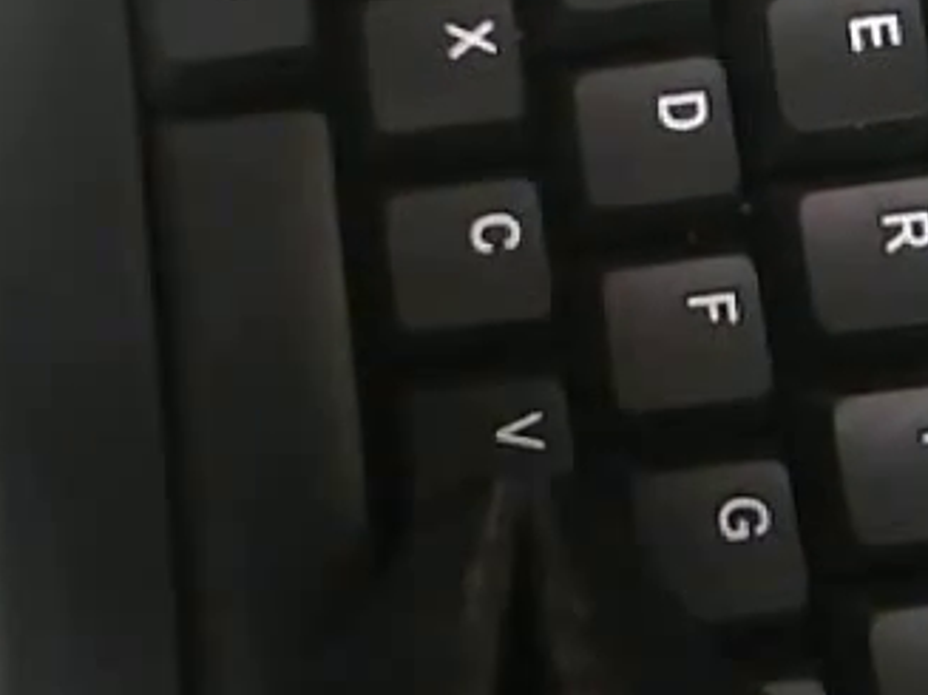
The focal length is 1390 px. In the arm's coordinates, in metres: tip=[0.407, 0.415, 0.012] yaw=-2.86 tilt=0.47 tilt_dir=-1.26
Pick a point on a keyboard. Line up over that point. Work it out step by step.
Keyboard: at (798, 92)
Where the gripper would land: (520, 648)
Offset right in the image: about 0.025 m
Offset up in the image: about 0.051 m
Image right, in the arm's axes = (cos(yaw), sin(yaw)) = (cos(-2.86), sin(-2.86)) = (-0.961, -0.278)
Image up, in the arm's axes = (-sin(yaw), cos(yaw)) = (0.278, -0.961)
Move = offset right * image right + offset up * image up = 0.025 * (-0.961, -0.278) + 0.051 * (0.278, -0.961) = (-0.010, -0.056) m
New position = tip + move = (0.407, 0.415) + (-0.010, -0.056) = (0.397, 0.359) m
Distance to move = sqrt((-0.010)^2 + (-0.056)^2) = 0.057 m
Lined up already (within 0.02 m)? 0.057 >= 0.02, so no
